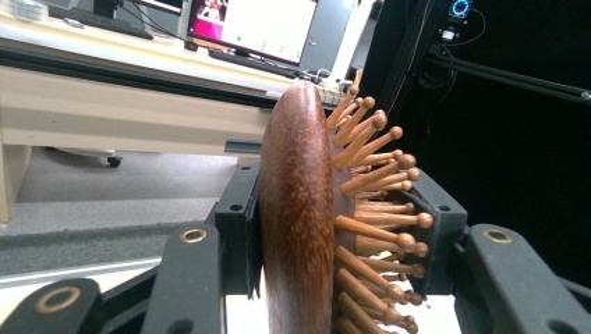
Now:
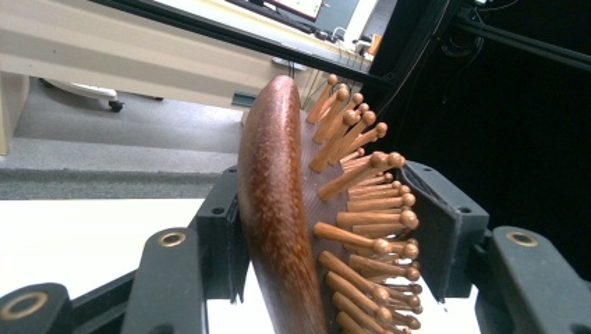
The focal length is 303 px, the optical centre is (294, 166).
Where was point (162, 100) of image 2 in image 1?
[158, 154]
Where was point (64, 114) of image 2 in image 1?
[65, 175]
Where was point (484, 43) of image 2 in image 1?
[457, 75]
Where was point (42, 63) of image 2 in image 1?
[43, 132]
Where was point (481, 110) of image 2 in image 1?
[464, 137]
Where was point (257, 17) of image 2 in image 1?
[242, 70]
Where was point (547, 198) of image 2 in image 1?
[539, 218]
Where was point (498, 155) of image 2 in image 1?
[486, 179]
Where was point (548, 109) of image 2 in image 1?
[525, 132]
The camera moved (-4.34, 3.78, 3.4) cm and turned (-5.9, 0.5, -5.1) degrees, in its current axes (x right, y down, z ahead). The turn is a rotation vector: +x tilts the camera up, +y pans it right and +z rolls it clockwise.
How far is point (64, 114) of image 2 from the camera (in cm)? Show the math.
Same point in image 1: (65, 175)
Lens distortion: small
With the camera's turn undone = (65, 175) rotated by (5.9, -0.5, 5.1) degrees = (61, 123)
Disparity in y = 123 - 114 = 9 px, too small to triangulate
Estimated depth ≈ 138.4 cm
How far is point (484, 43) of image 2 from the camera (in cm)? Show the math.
Same point in image 1: (457, 75)
Lens distortion: small
With the camera's turn undone = (457, 75) rotated by (5.9, -0.5, 5.1) degrees = (468, 56)
Disparity in x = 468 - 484 = -16 px
Pixels from centre = 468 - 294 = 174 px
Depth = (focal length · move right - pixels from centre · move ahead) / disparity = (303 · (-4.34) - 174 · 3.4) / (-16) = (-1315.02 - 591.6) / (-16) = -1906.62 / (-16) = 119.2 cm
